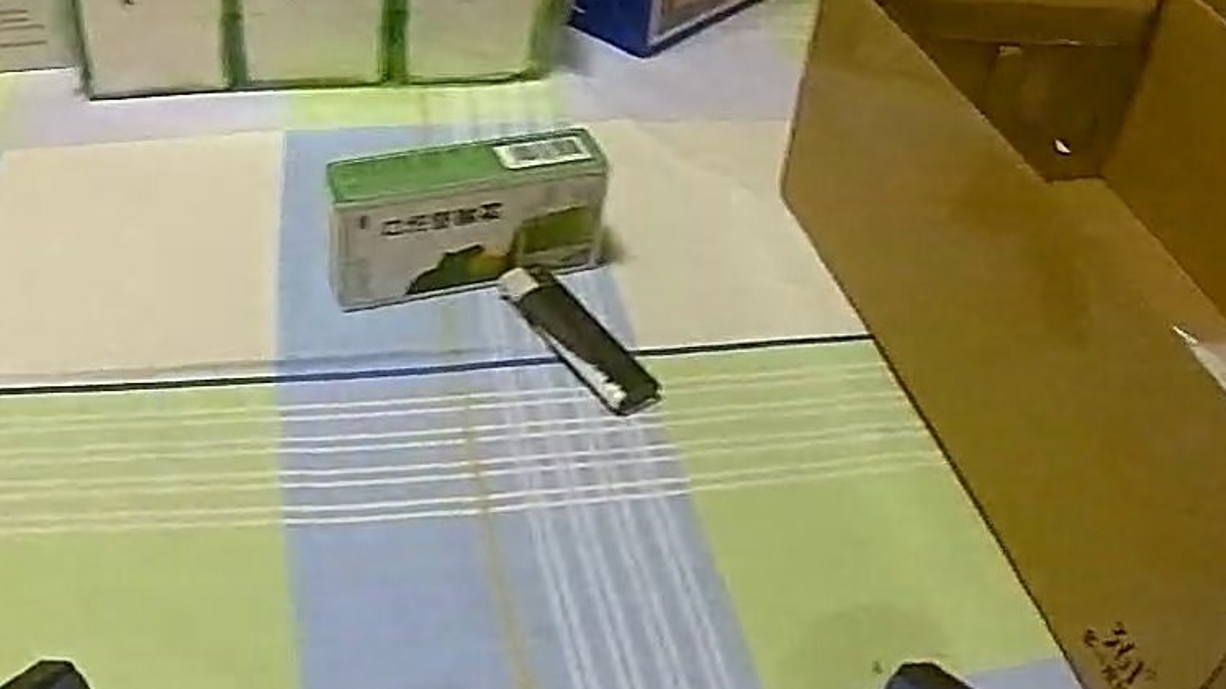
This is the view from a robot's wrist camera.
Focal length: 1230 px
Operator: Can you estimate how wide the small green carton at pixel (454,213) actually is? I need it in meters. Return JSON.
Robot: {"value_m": 0.061}
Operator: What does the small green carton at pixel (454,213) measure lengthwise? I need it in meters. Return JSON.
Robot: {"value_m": 0.117}
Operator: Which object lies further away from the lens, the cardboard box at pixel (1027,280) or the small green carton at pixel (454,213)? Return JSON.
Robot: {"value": "small green carton"}
